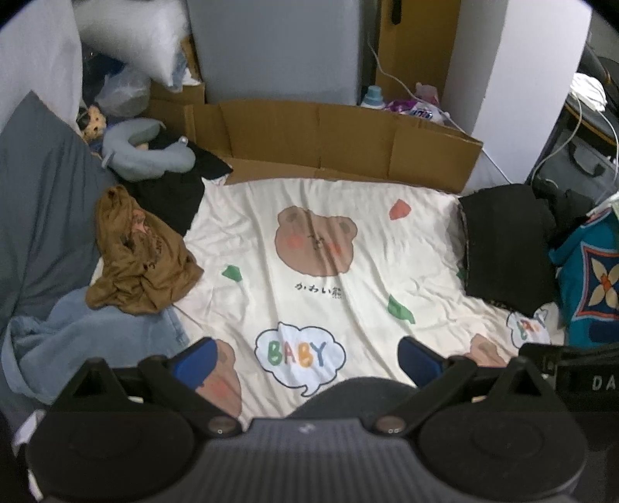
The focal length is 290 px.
What's the camera's distance to the surface at (266, 145) (inches)? Answer in JSON. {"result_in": 31.9}
How far apart, point to point, are the surface at (268, 58) and the surface at (285, 111) (inches)? Answer in JSON. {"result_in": 6.5}
The surface at (530, 169) — depth (inches)? Answer in JSON. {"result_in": 24.0}
Does the surface at (262, 170) fall at a range of less than 70 in from the camera? Answer in JSON. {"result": true}
How far from the camera would you say the surface at (318, 279) is (inches)? Answer in JSON. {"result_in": 24.3}
Depth estimate for the surface at (174, 175), please. I need it in inches. Answer in JSON. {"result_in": 26.5}
the depth at the surface at (268, 58) (inches)? Answer in JSON. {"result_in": 23.7}
